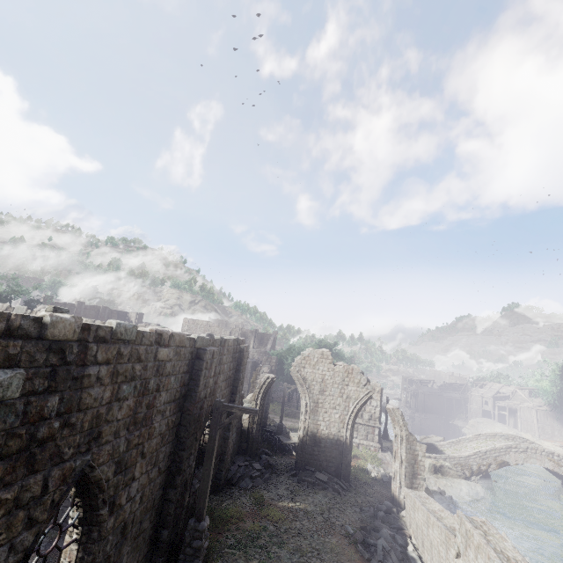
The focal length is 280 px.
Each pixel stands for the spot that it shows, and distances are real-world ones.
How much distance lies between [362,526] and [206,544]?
746cm

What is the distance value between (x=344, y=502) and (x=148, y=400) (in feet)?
43.0

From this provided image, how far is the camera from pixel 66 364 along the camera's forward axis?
4789 millimetres

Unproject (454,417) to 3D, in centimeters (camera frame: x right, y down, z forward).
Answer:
(4644, 3651, 7562)

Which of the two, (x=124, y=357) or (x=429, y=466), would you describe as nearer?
(x=124, y=357)

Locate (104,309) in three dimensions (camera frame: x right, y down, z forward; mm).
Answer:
(-35144, 5494, 55812)

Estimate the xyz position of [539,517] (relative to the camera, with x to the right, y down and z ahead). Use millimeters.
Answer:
(21282, 19469, 23203)

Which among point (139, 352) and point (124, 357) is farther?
point (139, 352)

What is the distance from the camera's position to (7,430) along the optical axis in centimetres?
396

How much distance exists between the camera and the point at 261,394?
18766 millimetres

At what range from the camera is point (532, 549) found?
18.4 meters

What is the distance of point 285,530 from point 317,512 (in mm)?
2576

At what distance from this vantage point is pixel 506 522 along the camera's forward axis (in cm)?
2127

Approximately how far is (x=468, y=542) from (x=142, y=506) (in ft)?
28.8

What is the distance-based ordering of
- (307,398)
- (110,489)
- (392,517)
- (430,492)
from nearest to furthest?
(110,489)
(392,517)
(307,398)
(430,492)

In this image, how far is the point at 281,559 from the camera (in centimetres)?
952

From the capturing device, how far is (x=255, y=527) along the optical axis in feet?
36.0

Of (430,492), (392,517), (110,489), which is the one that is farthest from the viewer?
(430,492)

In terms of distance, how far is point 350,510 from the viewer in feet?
46.4

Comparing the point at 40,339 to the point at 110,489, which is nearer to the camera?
the point at 40,339

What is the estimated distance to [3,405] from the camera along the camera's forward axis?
12.7 feet

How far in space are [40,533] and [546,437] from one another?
7168 centimetres

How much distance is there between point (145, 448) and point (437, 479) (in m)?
26.3
